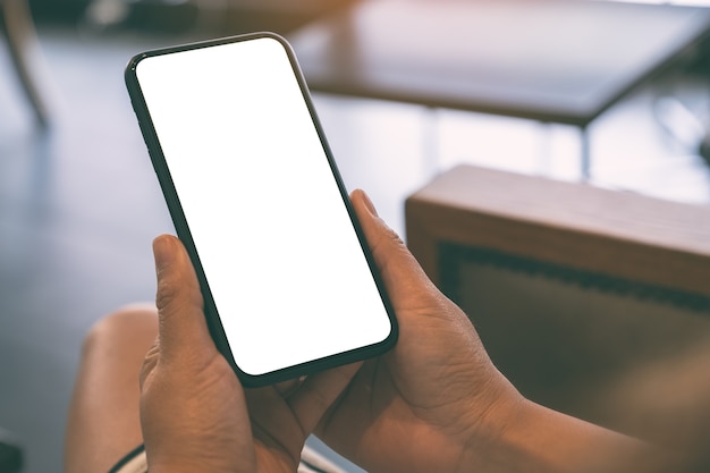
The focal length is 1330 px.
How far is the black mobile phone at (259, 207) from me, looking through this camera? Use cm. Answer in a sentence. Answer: The distance between the lens and the black mobile phone at (259, 207) is 57.6 centimeters.
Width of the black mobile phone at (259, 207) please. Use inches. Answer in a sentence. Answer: The physical width of the black mobile phone at (259, 207) comes out to 2.8 inches.
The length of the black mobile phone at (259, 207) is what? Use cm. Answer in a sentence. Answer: In real life, the black mobile phone at (259, 207) is about 15.0 centimeters long.
